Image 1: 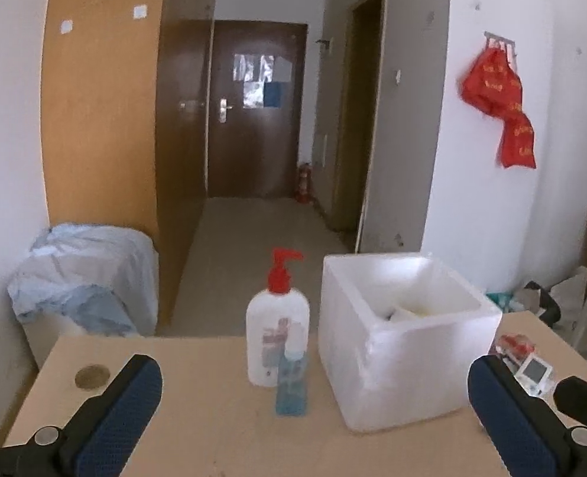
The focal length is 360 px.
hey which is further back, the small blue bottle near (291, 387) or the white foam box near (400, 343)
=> small blue bottle
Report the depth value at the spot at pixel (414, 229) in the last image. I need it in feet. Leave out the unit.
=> 5.9
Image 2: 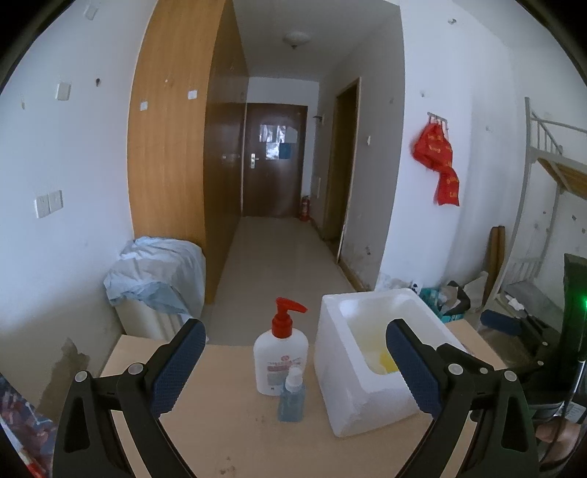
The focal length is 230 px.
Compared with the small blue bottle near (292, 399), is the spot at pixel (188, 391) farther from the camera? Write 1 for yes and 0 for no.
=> 1
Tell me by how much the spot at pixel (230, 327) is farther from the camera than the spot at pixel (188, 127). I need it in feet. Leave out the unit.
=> 1.2
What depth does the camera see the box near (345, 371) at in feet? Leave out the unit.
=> 0.8
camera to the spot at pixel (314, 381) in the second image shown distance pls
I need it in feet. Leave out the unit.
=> 1.2
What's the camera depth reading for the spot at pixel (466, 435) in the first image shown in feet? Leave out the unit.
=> 1.2
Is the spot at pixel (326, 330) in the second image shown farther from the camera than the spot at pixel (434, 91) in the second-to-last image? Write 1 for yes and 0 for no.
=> 0
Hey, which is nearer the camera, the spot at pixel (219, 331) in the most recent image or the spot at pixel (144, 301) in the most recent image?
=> spot at pixel (144, 301) in the most recent image
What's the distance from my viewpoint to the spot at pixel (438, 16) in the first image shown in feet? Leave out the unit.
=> 4.6
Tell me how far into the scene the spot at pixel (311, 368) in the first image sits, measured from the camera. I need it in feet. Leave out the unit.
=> 1.7
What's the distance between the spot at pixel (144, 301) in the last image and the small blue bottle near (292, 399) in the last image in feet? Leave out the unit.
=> 3.6
